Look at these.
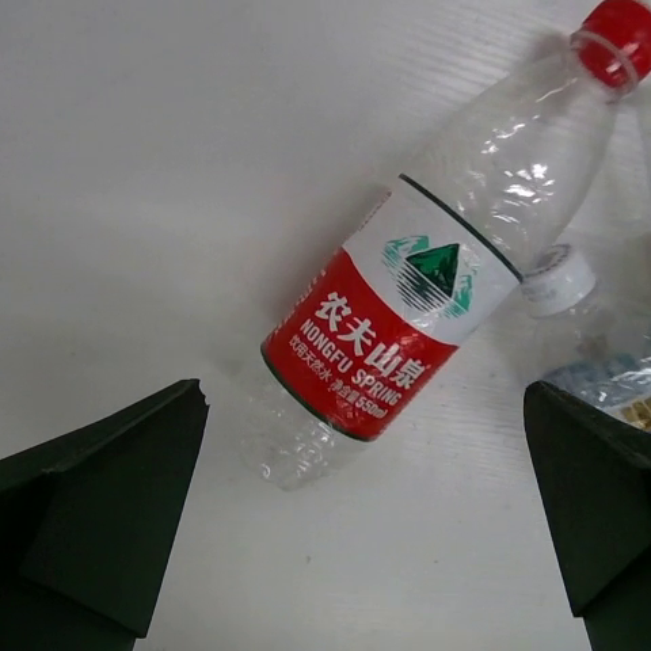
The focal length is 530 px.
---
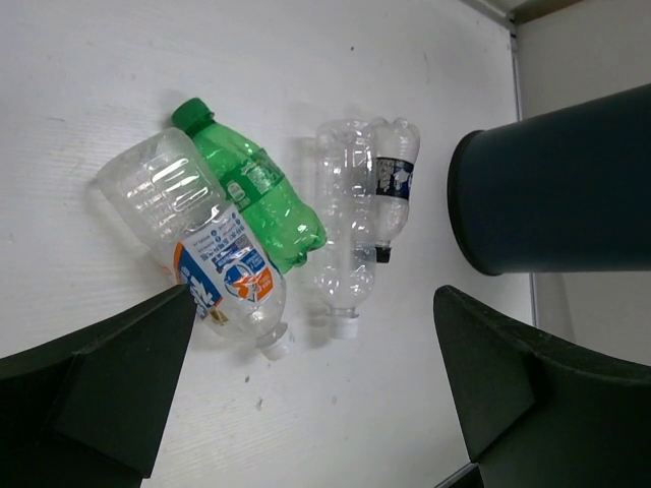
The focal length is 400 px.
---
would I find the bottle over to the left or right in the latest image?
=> left
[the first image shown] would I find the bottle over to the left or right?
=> right
